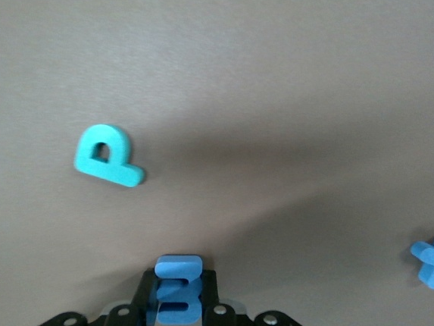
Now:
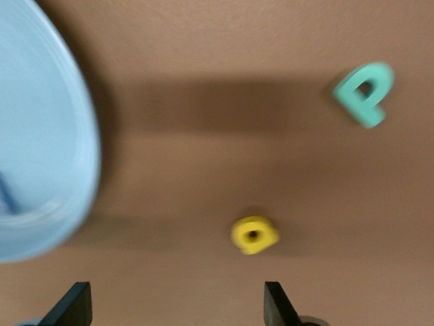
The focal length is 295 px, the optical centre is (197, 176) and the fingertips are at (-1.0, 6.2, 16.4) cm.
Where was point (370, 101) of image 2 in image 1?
[116, 161]
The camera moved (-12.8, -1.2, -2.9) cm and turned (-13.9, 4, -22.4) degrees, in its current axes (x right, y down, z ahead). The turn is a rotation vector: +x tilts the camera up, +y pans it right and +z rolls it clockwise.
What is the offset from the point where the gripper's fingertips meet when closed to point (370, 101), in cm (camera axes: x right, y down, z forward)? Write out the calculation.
In image 1: (116, 161)
Lens distortion: small
Corrected for the turn = (116, 161) rotated by (13.9, -4, 22.4) degrees = (116, 50)
Disparity in x = 116 - 370 = -254 px
Pixels from centre = 116 - 197 = -81 px
Depth = (focal length * move right - pixels from centre * move ahead) / disparity = (295 * (-12.8) - (-81) * (-2.9)) / (-254) = (-3776 - 234.9) / (-254) = -4010.9 / (-254) = 15.8 cm
Right of the camera ≈ 9.4 cm
Down from the camera ≈ -4.1 cm
Offset = (right, down, depth) - fingertips = (9.4, -4.1, 15.8) - (-1.0, 6.2, 16.4) = (10.4, -10.3, -0.6) cm
Is that point where the fingertips would close? no
